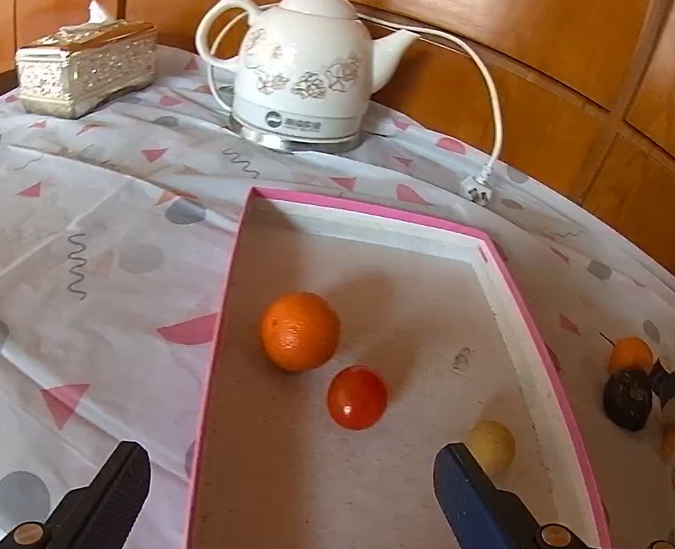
[INFO] camera range to the pink tray located at (529, 335): 9.7 in.
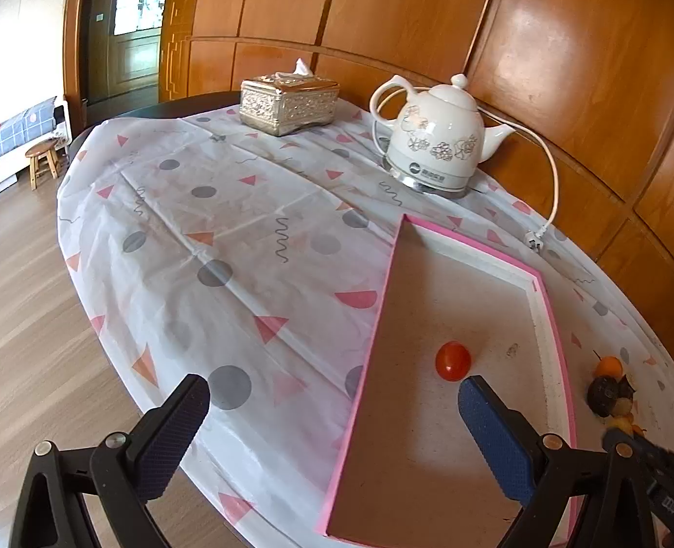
[INFO] camera range to the pink-rimmed tray located at (547, 319): 10.0 in.
